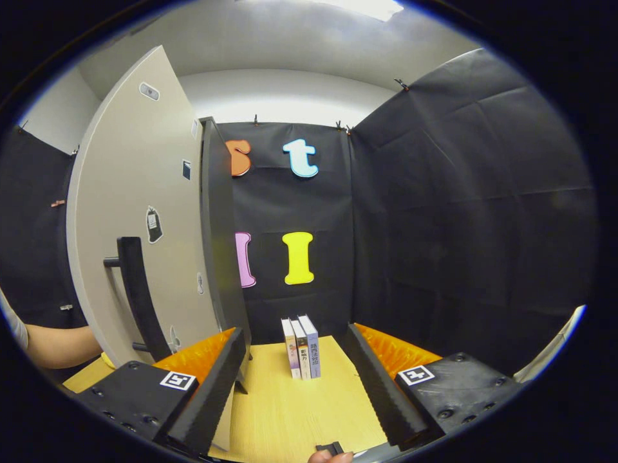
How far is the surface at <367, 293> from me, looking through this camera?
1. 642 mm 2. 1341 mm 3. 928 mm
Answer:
3. 928 mm
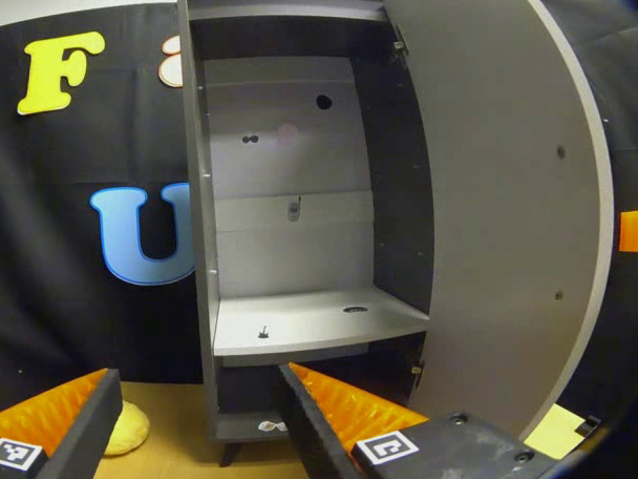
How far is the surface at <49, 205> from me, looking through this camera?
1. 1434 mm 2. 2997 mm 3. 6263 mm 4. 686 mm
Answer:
4. 686 mm
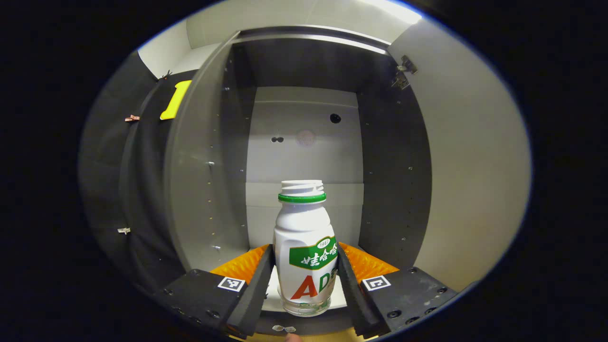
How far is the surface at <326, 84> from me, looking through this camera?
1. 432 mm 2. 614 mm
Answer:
1. 432 mm
